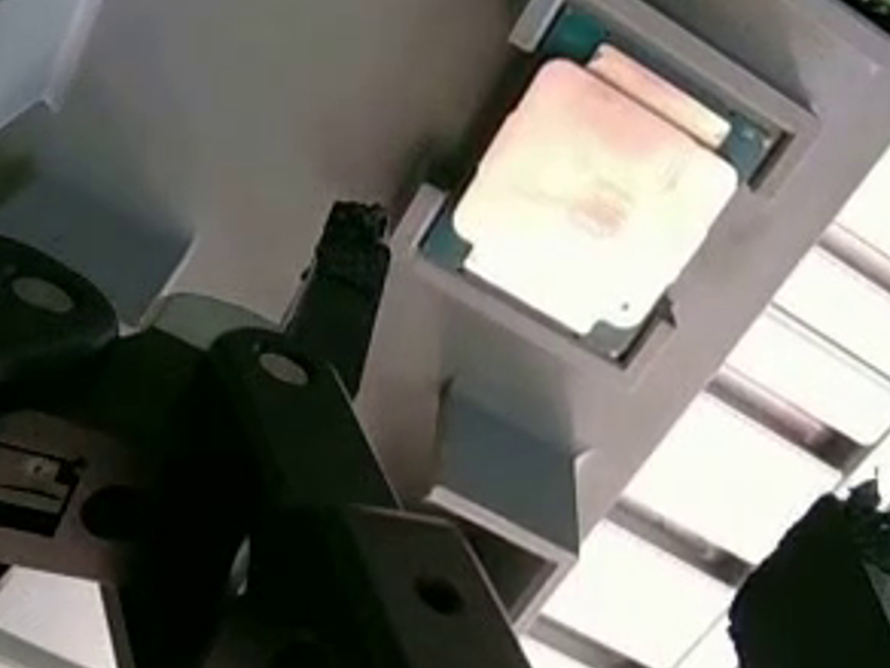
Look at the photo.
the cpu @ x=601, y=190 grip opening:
4.3 cm
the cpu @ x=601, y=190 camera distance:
22.4 cm
